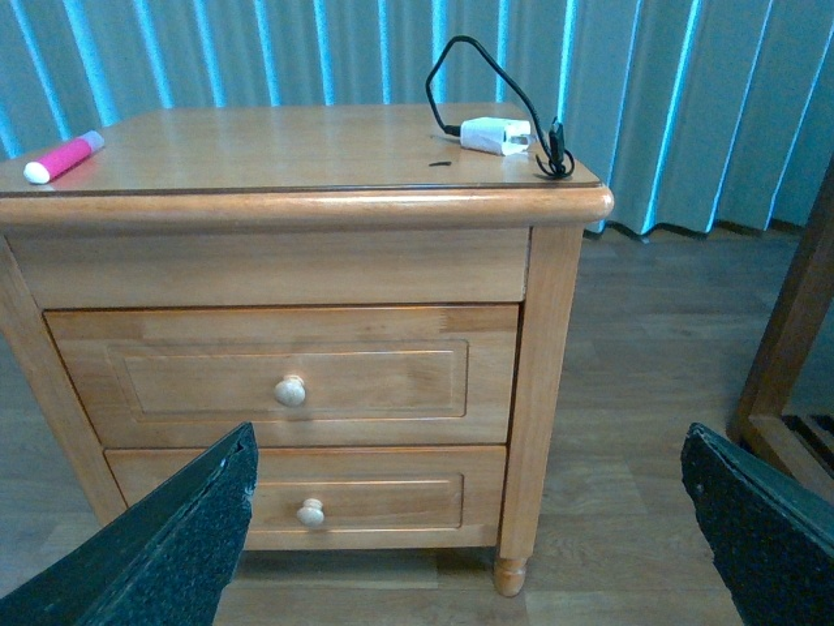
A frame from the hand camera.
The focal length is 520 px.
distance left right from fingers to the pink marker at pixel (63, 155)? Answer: I'd say 28.8 centimetres to the left.
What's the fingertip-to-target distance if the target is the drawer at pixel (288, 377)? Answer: Something like 35.6 centimetres.
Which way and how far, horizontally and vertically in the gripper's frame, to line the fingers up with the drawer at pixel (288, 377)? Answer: You'd move 11.7 centimetres to the left and 19.0 centimetres down.
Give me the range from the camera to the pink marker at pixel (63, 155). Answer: 40.4 centimetres from the camera.
